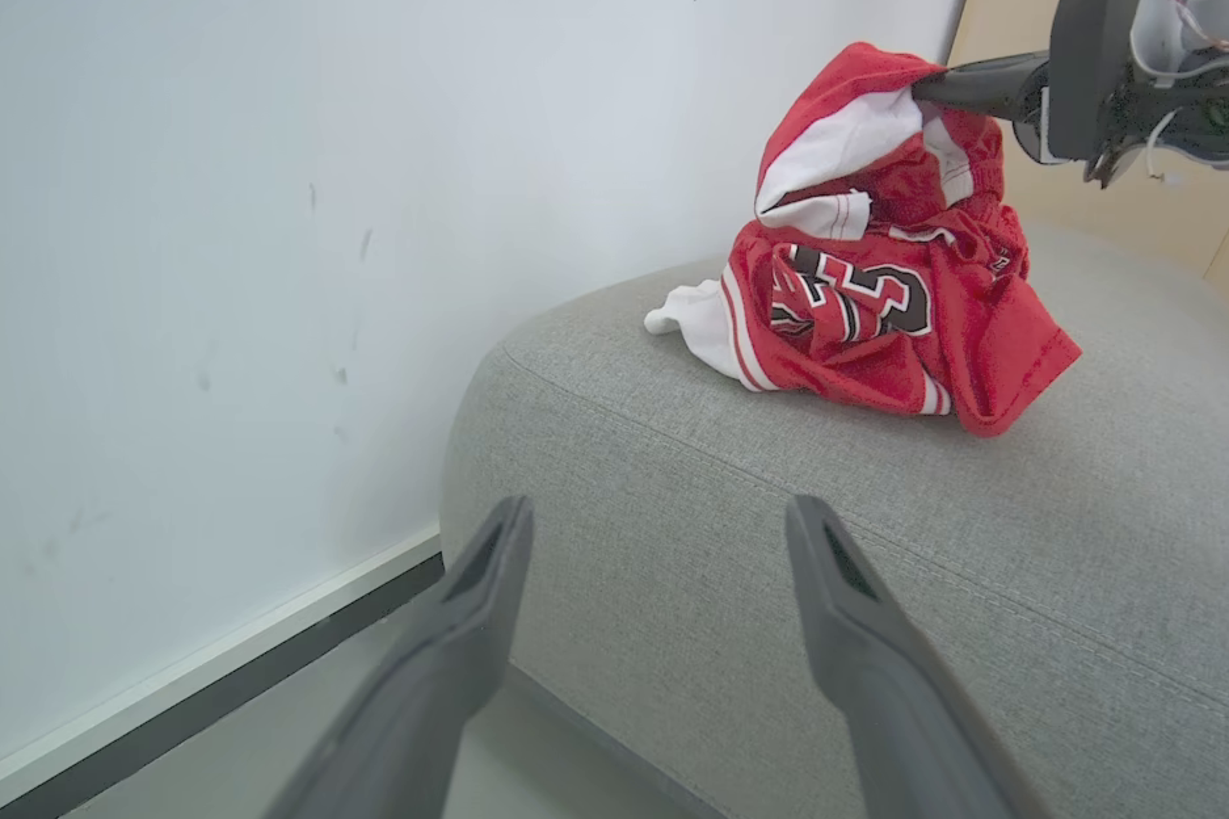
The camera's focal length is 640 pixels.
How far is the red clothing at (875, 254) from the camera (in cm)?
32.4
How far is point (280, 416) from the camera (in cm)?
43.8
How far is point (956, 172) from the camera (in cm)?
33.1
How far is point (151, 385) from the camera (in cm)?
36.4
